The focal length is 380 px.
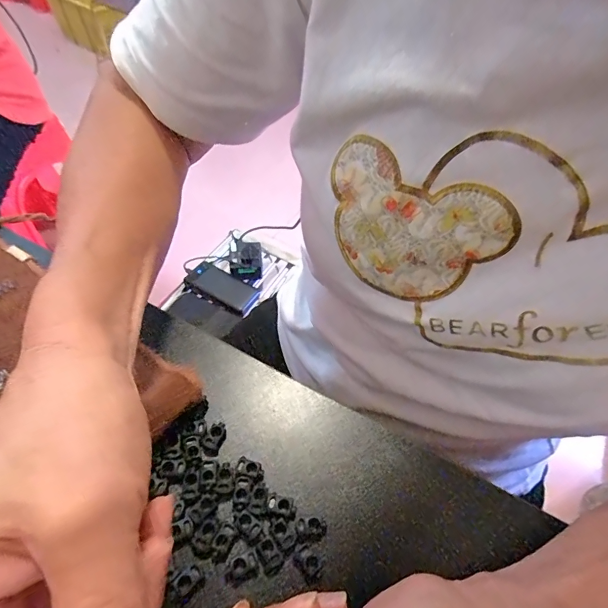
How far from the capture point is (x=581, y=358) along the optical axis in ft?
0.623

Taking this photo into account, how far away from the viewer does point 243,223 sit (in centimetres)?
101.0

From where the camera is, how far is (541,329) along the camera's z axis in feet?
0.626

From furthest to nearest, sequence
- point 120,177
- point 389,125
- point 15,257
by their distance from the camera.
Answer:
point 15,257 > point 120,177 > point 389,125

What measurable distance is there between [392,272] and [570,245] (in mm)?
84

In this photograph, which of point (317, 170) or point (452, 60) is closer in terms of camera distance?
point (452, 60)

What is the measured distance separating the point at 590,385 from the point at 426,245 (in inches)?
4.27

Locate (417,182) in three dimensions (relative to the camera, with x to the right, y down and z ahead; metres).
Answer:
(0.056, -0.060, 0.189)

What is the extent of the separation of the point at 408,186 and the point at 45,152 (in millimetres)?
1016

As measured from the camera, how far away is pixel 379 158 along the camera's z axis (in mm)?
195

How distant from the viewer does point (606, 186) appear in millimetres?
162

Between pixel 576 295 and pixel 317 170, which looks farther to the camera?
pixel 317 170

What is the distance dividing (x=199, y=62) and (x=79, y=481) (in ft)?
0.739

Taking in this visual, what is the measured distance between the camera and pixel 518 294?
7.56 inches

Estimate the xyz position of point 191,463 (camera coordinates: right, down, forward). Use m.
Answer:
(-0.062, 0.088, 0.212)

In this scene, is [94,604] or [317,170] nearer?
[94,604]

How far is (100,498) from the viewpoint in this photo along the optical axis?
0.354 feet

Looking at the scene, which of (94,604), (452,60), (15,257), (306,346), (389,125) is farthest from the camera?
(306,346)

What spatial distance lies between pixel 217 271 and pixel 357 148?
0.675 metres

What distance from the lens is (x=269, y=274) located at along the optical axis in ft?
2.913

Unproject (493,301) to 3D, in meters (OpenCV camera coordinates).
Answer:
(0.099, -0.001, 0.200)

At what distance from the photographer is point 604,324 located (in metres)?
0.176

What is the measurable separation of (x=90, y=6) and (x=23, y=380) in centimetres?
260.0
